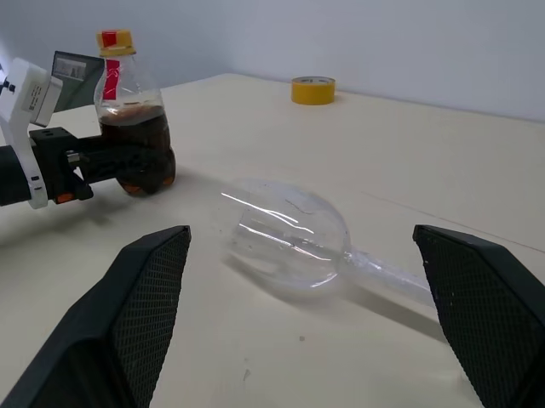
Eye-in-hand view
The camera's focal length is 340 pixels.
Compute the norm of the vector from the red label located at (112, 65) to the bottle located at (129, 106). (Unit: cm) 3.8
What's the range from the camera to the red label located at (112, 65)? (Unit: cm) 31.1
Am I right that the yellow cap located at (114, 42) is wider than 5.6 cm? (yes/no) no
How far away does the yellow cap located at (114, 42) sit from the point where this was shot? (Unit: cm) 29.7
